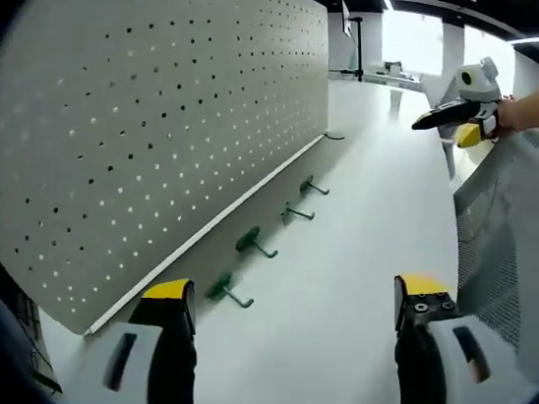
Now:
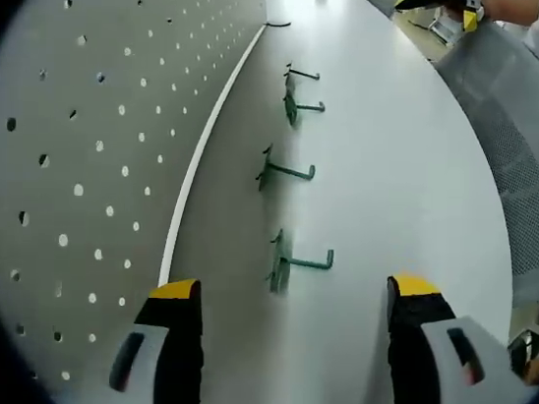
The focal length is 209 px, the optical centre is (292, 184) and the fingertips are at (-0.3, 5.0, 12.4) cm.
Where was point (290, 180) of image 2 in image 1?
[258, 253]
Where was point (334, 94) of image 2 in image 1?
[335, 207]
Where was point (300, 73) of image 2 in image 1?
[314, 186]
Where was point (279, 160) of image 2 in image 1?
[260, 241]
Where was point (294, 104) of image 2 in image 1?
[289, 209]
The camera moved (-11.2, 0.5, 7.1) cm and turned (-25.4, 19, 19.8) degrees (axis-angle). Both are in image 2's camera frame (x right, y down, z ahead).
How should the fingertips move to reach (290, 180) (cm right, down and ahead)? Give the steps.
Match in image 1: (258, 253)
Lens distortion: small
Without the rotation = (258, 253) rotated by (25.4, -19, -19.8) degrees = (196, 181)
Parallax in x = 196 - 290 = -94 px
Pixels from centre = 196 - 292 = -96 px
Depth = (focal length · move right - pixels from centre · move ahead) / parallax = (209 · (-11.2) - (-96) · 7.1) / (-94) = (-2340.8 - (-681.6)) / (-94) = -1659.2 / (-94) = 17.7 cm
Right of the camera = (x - centre x) · depth / focal length = (290 - 292) · 17.7 / 209 = -0.2 cm
Down from the camera = (y - centre y) · depth / focal length = (180 - 184) · 17.7 / 209 = -0.3 cm
Offset = (right, down, depth) - fingertips = (-0.2, -0.3, 17.7) - (-0.3, 5.0, 12.4) = (0.1, -5.3, 5.3) cm
Between the fingers? no
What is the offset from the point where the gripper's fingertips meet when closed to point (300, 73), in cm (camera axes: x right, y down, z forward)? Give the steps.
Match in image 1: (314, 186)
Lens distortion: large, but it mostly cancels out here
Without the rotation = (314, 186) rotated by (25.4, -19, -19.8) degrees = (224, 91)
Parallax in x = 224 - 300 = -76 px
Pixels from centre = 224 - 292 = -68 px
Depth = (focal length · move right - pixels from centre · move ahead) / parallax = (209 · (-11.2) - (-68) · 7.1) / (-76) = (-2340.8 - (-482.8)) / (-76) = -1858 / (-76) = 24.4 cm
Right of the camera ≈ 1.0 cm
Down from the camera ≈ -14.4 cm
Offset = (right, down, depth) - fingertips = (1.0, -14.4, 24.4) - (-0.3, 5.0, 12.4) = (1.3, -19.4, 12.0) cm
Between the fingers? no
